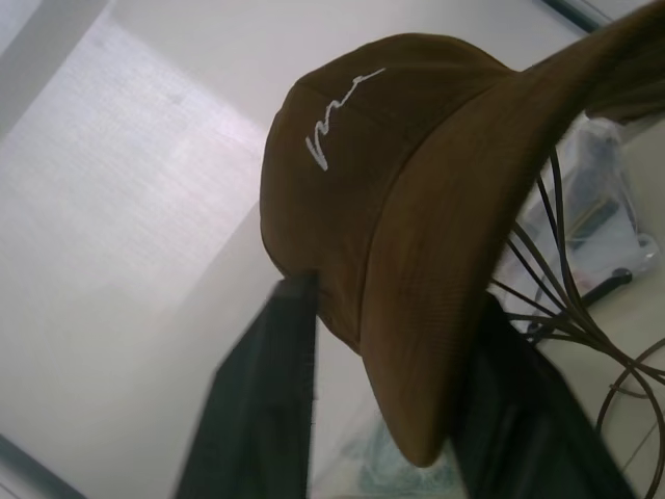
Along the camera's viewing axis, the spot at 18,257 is 81.1 cm out.
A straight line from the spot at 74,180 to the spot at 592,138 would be 90.6 cm long.
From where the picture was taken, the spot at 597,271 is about 40.3 cm away.
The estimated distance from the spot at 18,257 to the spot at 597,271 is 98.6 cm.
